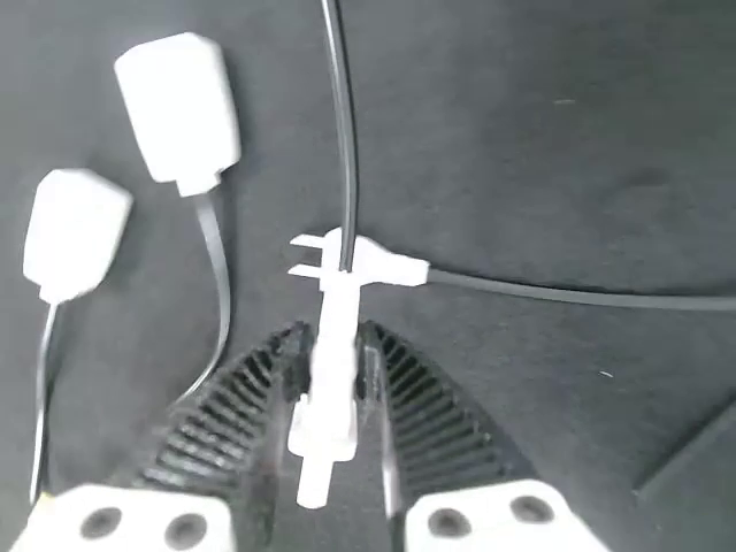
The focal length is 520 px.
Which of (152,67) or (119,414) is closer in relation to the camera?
(152,67)

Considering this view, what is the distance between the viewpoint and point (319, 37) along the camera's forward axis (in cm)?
20.8

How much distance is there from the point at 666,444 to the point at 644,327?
5.1cm

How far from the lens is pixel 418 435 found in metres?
0.093

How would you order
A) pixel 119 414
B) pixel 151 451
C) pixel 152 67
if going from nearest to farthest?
pixel 151 451 < pixel 152 67 < pixel 119 414

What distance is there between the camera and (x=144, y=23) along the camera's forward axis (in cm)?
21.8

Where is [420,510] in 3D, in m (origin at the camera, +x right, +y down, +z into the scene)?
(0.006, 0.035, 0.078)

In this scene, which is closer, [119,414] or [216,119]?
[216,119]

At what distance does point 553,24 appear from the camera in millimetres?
190

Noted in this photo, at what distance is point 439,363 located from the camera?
228 mm

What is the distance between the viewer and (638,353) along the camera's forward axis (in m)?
0.208

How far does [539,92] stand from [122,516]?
18.7cm

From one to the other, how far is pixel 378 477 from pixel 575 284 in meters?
0.128

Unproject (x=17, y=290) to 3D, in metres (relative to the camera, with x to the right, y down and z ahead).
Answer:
(-0.184, 0.007, 0.266)

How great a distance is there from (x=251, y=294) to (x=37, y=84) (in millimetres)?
135

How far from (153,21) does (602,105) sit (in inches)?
7.21

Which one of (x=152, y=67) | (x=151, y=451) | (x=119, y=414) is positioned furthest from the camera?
(x=119, y=414)

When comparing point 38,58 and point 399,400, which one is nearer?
point 399,400

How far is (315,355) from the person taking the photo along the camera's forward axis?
0.411 feet

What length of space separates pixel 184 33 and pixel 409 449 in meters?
0.200

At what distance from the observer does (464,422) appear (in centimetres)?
9.6

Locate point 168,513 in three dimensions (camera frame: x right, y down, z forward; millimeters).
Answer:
(-30, 34, 75)

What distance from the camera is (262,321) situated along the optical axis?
24.2cm
